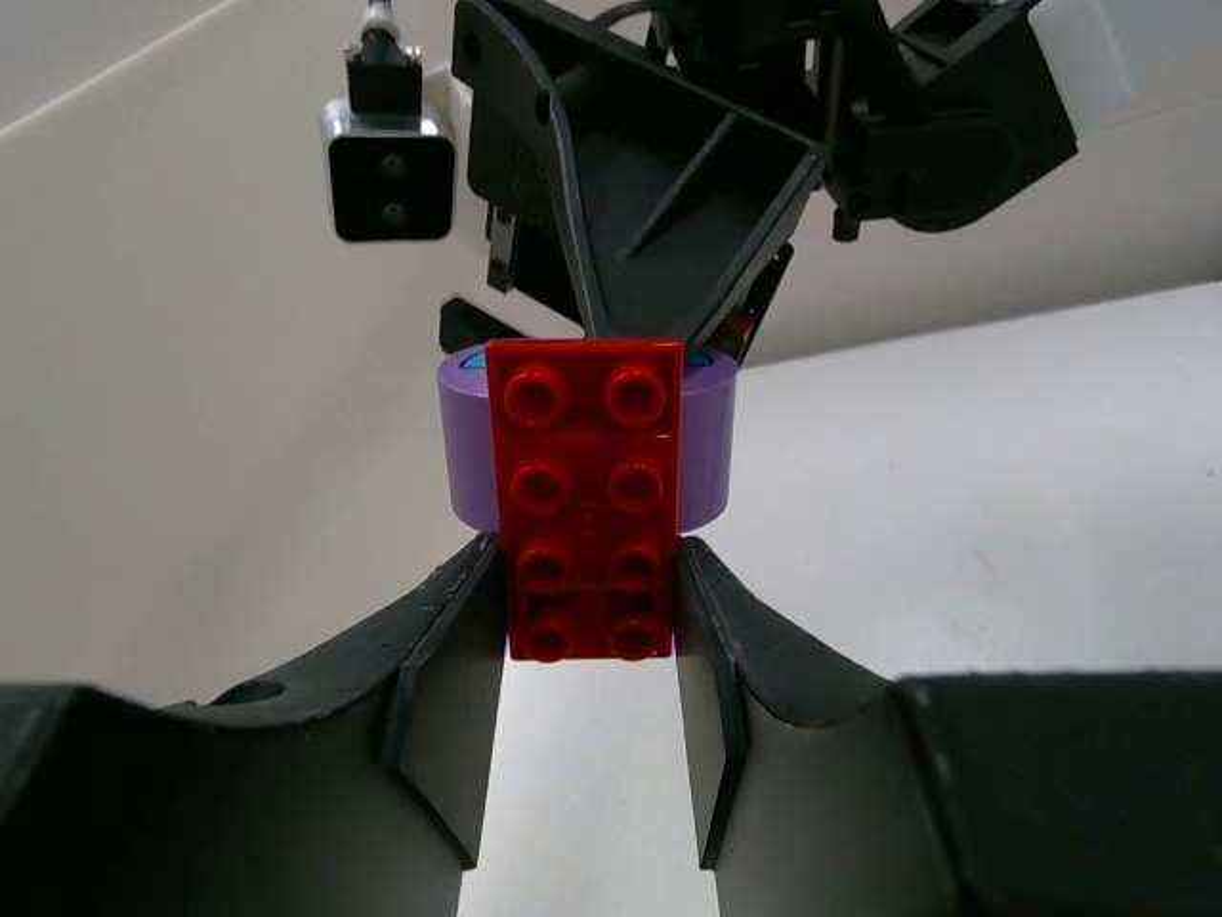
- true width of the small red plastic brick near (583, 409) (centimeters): 3
